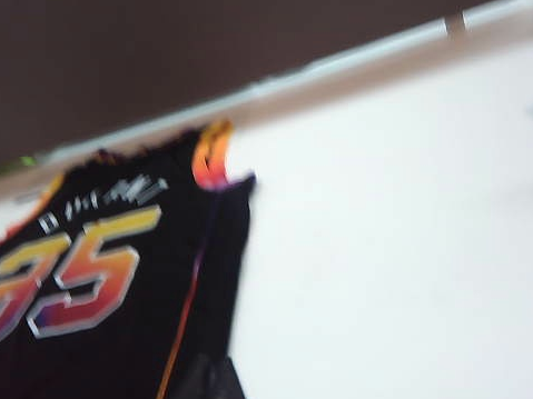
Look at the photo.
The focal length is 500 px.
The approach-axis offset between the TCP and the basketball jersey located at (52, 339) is 23.5 cm.
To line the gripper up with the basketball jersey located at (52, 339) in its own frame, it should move 17.9 cm to the left and 26.2 cm down.
